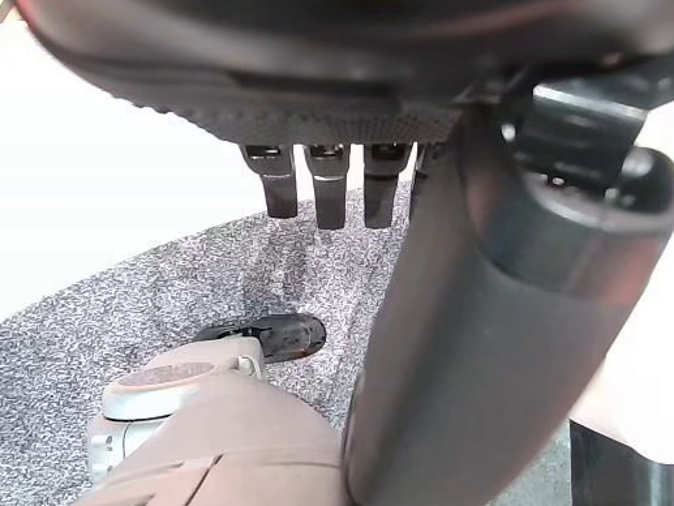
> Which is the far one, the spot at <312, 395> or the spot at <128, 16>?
the spot at <312, 395>
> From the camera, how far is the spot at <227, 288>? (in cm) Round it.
56 cm
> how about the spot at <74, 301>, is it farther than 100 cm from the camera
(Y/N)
N
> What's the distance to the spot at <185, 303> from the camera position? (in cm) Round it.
55 cm
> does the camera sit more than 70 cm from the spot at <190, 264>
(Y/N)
N
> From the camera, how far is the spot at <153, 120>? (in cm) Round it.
57 cm
